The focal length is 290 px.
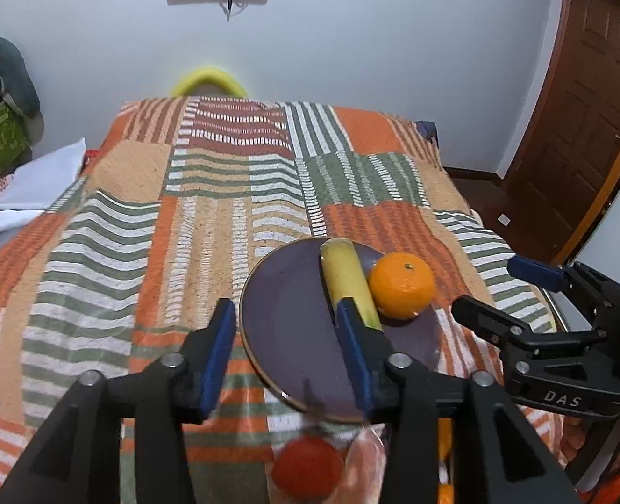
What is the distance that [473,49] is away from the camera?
1110 millimetres

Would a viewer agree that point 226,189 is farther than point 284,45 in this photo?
No

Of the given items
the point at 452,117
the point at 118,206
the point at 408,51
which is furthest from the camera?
the point at 452,117

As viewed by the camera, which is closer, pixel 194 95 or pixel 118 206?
pixel 118 206

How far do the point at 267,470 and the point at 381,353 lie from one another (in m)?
0.157

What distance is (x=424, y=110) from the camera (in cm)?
138.0

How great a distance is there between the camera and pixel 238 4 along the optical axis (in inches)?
31.53

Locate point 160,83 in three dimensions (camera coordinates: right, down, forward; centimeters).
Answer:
(-63.7, -72.2, 96.3)

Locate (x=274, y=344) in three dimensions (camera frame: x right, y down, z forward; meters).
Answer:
(-0.028, 0.077, 0.228)

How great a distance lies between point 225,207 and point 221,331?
0.921ft

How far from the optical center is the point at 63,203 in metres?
0.298

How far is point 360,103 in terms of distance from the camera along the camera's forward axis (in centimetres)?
128.4

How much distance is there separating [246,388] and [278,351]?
4.1 cm

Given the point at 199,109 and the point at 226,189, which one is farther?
the point at 199,109

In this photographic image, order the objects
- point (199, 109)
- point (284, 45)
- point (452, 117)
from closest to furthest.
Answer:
1. point (199, 109)
2. point (284, 45)
3. point (452, 117)

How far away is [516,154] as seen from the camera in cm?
164.0

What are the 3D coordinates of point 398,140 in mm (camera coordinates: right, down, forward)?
(179, -218, 519)

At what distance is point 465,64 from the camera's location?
1179mm

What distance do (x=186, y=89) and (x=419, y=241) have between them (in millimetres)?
1130

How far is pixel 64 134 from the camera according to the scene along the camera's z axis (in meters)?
0.932

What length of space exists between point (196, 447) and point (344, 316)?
0.161 meters

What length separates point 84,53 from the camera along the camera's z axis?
70.8cm

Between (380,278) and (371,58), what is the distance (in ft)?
4.192
